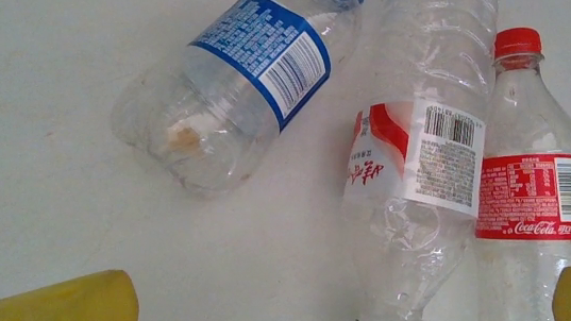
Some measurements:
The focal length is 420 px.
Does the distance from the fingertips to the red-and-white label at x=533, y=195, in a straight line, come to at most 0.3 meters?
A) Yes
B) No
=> A
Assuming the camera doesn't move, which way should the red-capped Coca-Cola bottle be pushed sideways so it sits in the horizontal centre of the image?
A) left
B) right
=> A
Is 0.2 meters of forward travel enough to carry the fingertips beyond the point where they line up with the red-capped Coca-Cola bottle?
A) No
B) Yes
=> B
